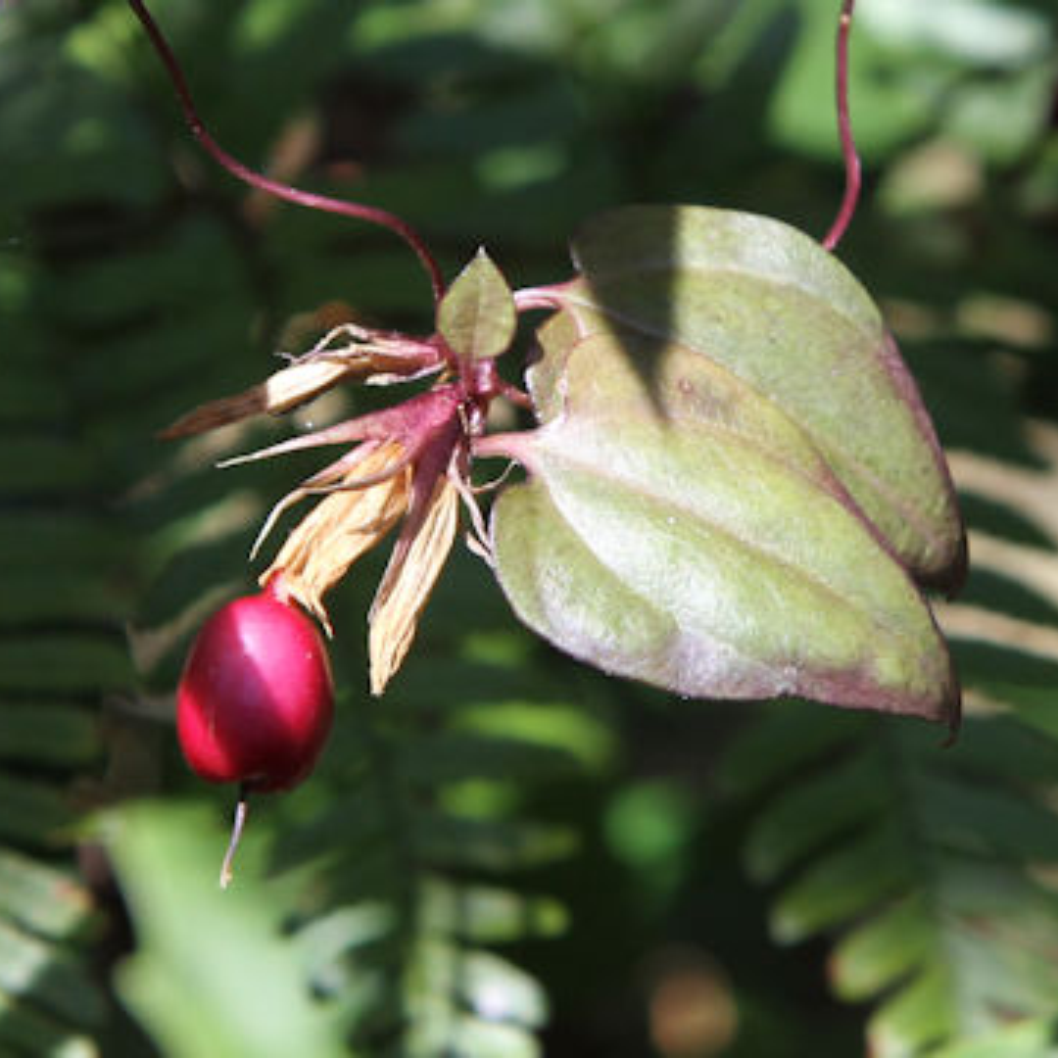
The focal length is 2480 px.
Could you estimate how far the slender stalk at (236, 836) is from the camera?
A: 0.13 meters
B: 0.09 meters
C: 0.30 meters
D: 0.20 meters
A
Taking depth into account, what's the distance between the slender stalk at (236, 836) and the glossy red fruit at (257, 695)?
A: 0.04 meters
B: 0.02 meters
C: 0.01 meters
C
